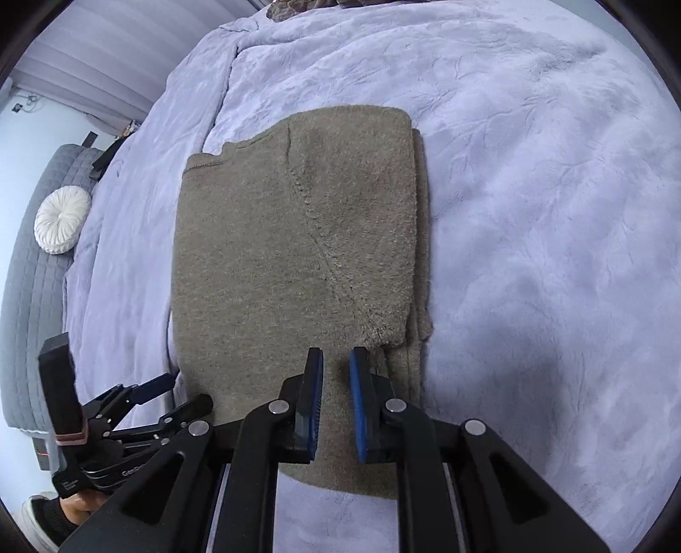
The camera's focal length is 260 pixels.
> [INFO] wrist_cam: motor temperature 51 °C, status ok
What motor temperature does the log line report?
The log line reports a motor temperature of 51 °C.
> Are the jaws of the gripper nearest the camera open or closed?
Partly open
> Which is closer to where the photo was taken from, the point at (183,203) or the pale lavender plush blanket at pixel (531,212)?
The pale lavender plush blanket at pixel (531,212)
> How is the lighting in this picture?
Bright enough, with soft shadows
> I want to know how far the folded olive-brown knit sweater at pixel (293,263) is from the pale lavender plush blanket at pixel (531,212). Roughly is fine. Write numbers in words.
Sixteen centimetres
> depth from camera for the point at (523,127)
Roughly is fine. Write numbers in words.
Thirteen centimetres
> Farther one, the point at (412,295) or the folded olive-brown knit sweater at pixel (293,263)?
The folded olive-brown knit sweater at pixel (293,263)
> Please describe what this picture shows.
A black gripper with blue-lined jaws is held over a folded olive-brown knit garment on a pale lavender plush cover, with a second black gripper held by a hand at the lower left.
